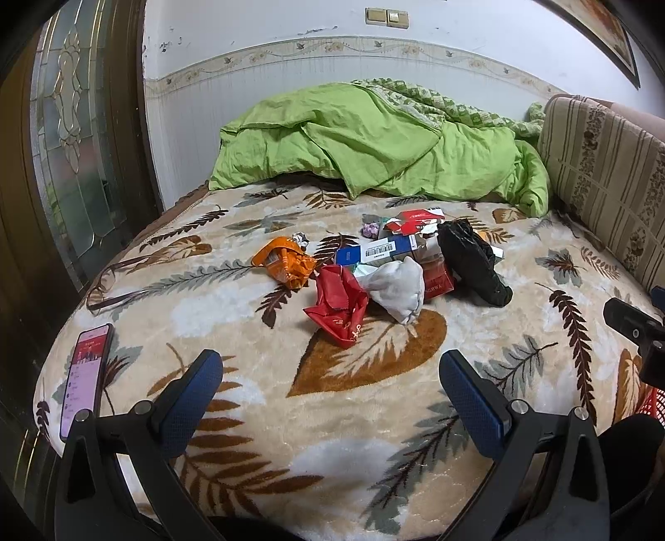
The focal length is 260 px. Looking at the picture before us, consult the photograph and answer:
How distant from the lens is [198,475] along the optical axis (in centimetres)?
12.8

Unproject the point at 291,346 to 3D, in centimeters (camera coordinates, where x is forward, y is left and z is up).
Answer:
(23.6, 3.8, -6.6)

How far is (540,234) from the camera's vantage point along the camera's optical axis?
457mm

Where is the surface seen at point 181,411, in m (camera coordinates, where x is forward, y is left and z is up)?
(0.068, 0.052, -0.046)

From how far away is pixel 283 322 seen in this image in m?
0.27

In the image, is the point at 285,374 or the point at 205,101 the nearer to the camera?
the point at 285,374

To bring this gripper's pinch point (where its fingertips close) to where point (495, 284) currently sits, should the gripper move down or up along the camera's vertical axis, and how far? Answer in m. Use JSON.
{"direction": "up", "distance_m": 0.027}

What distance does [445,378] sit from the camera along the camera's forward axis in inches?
3.95

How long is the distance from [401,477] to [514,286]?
310 millimetres

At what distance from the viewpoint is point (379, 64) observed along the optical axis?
714mm

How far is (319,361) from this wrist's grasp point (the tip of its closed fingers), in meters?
0.10

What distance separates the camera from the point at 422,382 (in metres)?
0.20

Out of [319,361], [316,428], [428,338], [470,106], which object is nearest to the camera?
[316,428]

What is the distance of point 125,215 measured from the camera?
731 mm

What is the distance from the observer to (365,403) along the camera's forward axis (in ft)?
0.61

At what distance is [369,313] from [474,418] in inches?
8.17

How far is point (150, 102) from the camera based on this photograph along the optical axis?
0.69 meters

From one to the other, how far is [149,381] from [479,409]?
0.871ft

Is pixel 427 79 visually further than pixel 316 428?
Yes

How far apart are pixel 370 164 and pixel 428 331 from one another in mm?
483

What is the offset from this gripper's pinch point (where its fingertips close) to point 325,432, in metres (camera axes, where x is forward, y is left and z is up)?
(0.036, 0.004, -0.081)

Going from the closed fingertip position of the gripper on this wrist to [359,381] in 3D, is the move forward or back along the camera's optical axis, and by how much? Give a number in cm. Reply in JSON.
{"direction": "forward", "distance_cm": 7.2}

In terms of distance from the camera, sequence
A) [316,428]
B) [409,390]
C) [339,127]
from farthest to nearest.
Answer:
[339,127], [409,390], [316,428]

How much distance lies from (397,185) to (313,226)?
0.31 m

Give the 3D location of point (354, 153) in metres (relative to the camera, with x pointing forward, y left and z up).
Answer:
(0.587, -0.058, 0.310)

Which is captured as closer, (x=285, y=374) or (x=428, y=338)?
(x=285, y=374)

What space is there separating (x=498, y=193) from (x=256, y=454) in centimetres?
87.9
